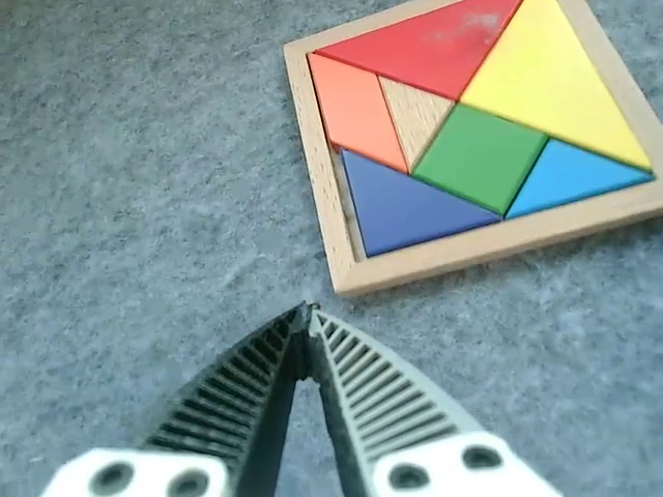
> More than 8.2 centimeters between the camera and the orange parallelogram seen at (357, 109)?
yes
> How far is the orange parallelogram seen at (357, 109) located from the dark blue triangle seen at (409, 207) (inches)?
about 1.9 inches
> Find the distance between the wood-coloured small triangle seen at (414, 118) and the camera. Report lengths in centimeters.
about 18.0 centimeters
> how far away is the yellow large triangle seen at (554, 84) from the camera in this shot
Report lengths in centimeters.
about 17.1 centimeters
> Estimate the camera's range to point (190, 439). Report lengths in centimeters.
about 8.2 centimeters
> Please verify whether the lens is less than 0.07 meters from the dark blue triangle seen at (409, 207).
no
